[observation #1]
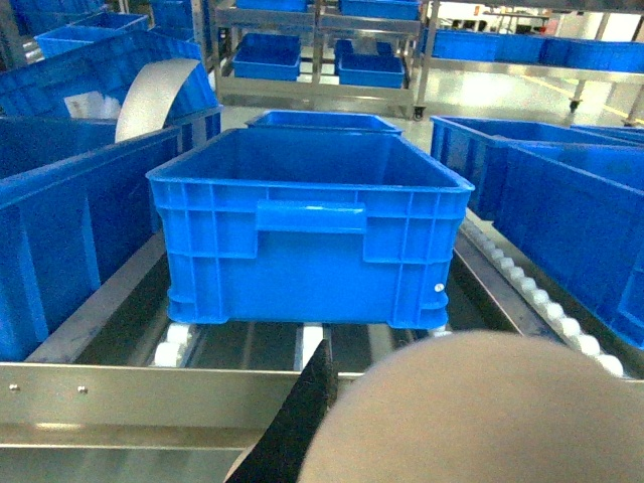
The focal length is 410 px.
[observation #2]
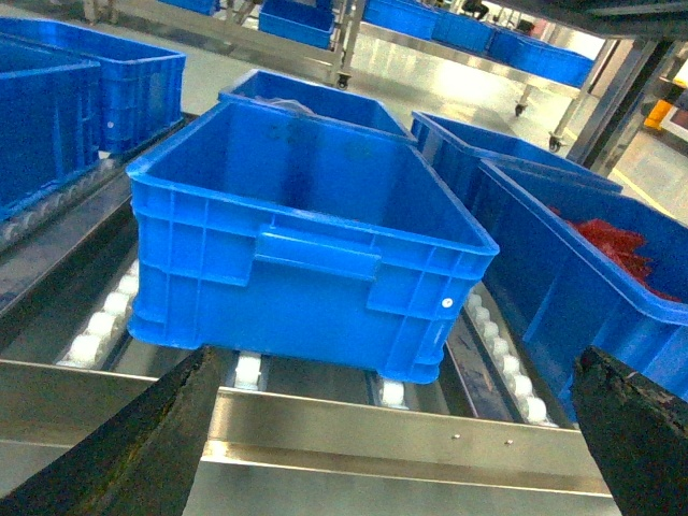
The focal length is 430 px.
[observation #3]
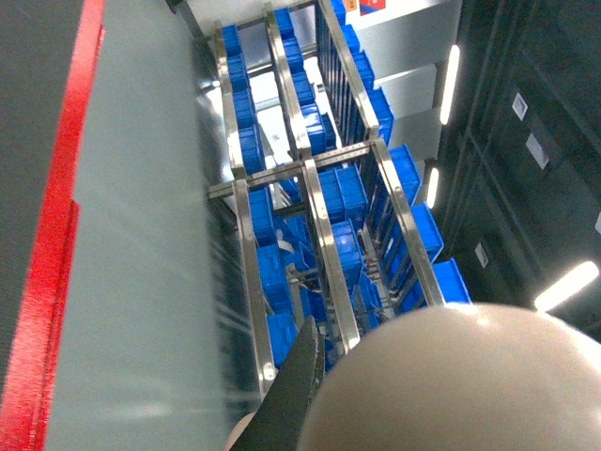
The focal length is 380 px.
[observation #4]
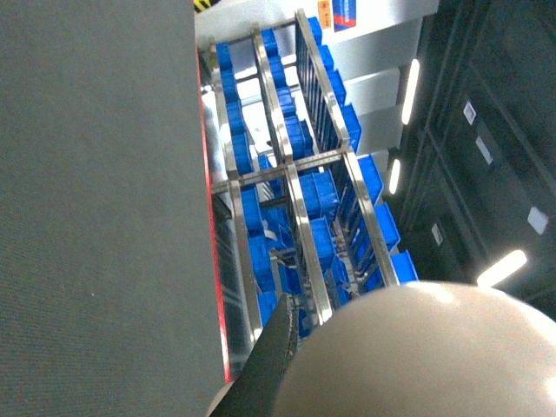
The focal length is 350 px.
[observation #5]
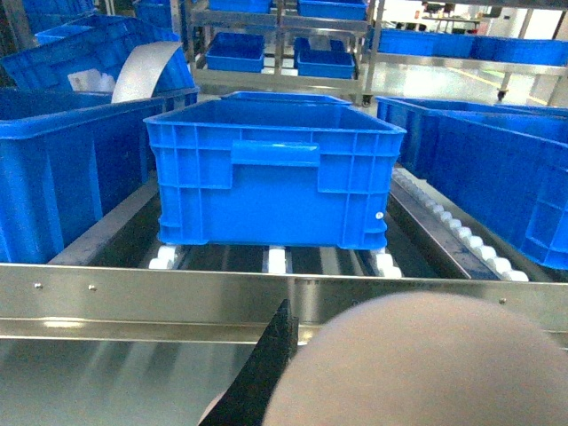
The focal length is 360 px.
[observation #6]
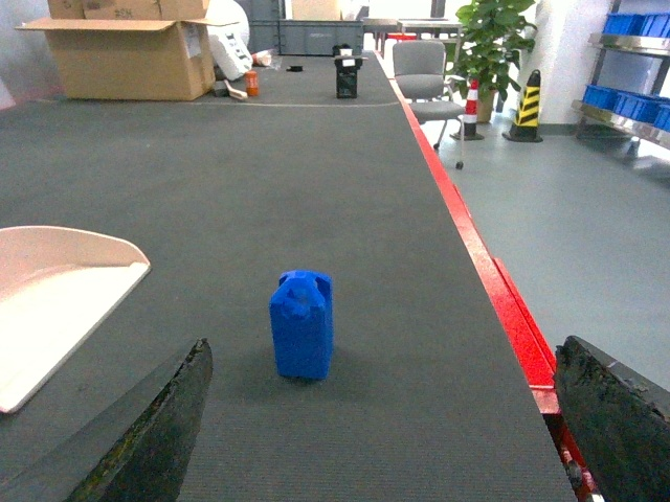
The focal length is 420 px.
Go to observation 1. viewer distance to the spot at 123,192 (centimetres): 52.0
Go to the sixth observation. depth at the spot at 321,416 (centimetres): 33.6
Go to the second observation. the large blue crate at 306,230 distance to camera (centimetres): 34.8
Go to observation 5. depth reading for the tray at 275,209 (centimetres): 45.8
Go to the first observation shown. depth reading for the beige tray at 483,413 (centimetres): 6.1
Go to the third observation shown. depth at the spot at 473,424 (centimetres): 6.4
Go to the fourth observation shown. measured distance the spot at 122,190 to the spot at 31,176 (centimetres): 13.7
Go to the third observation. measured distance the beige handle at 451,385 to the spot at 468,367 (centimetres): 0.5
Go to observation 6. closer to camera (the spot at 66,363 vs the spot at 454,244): spot at 66,363
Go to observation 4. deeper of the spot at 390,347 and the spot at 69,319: spot at 69,319
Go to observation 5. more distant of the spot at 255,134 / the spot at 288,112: spot at 288,112
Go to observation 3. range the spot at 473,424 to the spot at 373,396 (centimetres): 1.8
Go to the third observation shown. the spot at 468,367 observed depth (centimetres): 7.2
